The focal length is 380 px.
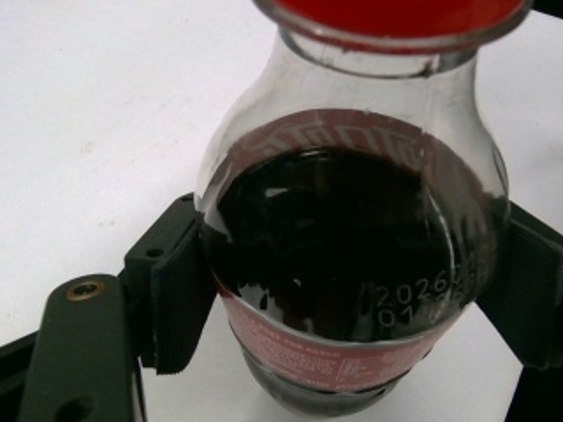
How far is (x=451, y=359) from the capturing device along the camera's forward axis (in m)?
0.178

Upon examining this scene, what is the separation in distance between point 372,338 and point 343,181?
3.1cm

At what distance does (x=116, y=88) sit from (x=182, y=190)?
0.115 m

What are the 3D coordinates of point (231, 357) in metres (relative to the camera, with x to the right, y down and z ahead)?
(-0.023, 0.069, 0.182)

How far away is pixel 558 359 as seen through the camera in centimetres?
7.4

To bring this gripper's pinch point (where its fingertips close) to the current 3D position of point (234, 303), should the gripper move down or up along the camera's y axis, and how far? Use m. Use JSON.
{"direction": "down", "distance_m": 0.018}

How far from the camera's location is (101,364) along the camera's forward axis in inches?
2.29

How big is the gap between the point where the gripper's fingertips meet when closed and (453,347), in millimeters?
117

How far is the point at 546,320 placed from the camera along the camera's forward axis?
0.243 ft

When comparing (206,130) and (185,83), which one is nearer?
(206,130)

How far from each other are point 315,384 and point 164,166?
0.193m

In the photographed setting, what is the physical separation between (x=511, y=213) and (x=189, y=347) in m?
0.079

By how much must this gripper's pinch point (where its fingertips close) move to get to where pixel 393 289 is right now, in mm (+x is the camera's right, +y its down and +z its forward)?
(2, 12, -42)

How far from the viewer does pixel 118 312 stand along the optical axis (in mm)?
69

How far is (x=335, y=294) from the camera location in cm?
6.9

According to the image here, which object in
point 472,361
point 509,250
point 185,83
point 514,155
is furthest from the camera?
point 185,83

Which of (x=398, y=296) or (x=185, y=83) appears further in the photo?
(x=185, y=83)

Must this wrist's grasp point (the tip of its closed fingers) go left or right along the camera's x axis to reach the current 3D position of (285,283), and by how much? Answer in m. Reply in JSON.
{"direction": "left", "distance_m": 0.018}

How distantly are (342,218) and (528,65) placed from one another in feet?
1.147

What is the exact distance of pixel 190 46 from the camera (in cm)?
32.6

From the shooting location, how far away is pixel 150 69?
30.7 cm

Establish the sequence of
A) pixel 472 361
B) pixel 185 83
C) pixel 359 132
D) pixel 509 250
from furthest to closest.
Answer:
1. pixel 185 83
2. pixel 472 361
3. pixel 509 250
4. pixel 359 132

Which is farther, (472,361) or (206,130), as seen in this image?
(206,130)

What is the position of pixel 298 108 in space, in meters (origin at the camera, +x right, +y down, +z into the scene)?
(0.003, -0.017, 0.064)

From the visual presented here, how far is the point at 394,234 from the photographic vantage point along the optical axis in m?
0.065

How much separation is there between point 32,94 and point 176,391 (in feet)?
0.795

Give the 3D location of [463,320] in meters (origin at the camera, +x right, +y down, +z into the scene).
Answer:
(0.094, 0.057, 0.189)
